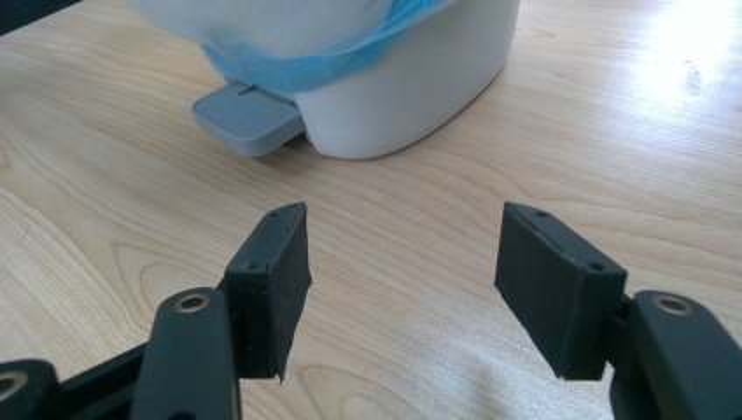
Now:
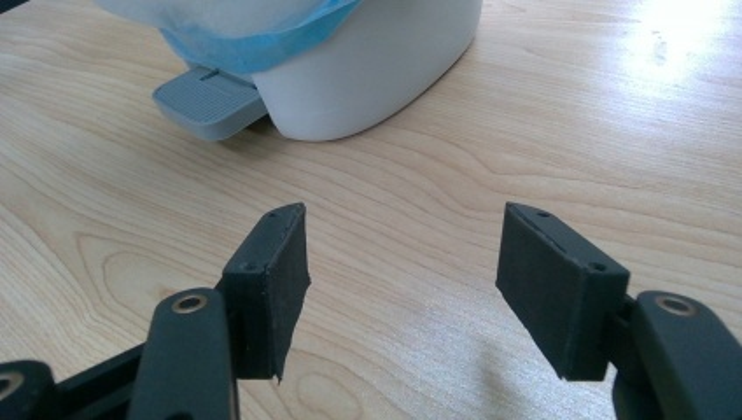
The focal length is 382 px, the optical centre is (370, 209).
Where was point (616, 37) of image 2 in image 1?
[647, 65]
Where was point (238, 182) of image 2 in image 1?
[274, 197]
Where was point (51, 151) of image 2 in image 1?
[86, 159]
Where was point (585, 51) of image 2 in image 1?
[617, 78]
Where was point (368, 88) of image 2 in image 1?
[407, 109]
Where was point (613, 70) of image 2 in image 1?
[646, 99]
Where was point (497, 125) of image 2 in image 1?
[532, 149]
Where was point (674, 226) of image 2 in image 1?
[718, 259]
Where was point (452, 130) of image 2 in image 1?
[487, 153]
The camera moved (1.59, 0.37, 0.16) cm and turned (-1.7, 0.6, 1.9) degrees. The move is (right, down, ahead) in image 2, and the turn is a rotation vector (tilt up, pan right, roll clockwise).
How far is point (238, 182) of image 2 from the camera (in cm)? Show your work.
In image 1: (274, 197)
Lens distortion: small
Corrected for the turn = (274, 197) rotated by (1.7, -0.6, -1.9) degrees = (269, 189)
Parallax in x = 269 - 238 = 31 px
Pixels from centre = 269 - 370 = -101 px
Depth = (focal length * move right - pixels from centre * move ahead) / parallax = (382 * 1.59 - (-101) * 0.16) / 31 = (607.38 - (-16.16)) / 31 = 623.54 / 31 = 20.1 cm
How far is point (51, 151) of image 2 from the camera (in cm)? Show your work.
In image 1: (86, 159)
Lens distortion: small
Corrected for the turn = (86, 159) rotated by (1.7, -0.6, -1.9) degrees = (77, 157)
Parallax in x = 77 - 51 = 26 px
Pixels from centre = 77 - 370 = -293 px
Depth = (focal length * move right - pixels from centre * move ahead) / parallax = (382 * 1.59 - (-293) * 0.16) / 26 = (607.38 - (-46.88)) / 26 = 654.26 / 26 = 25.2 cm
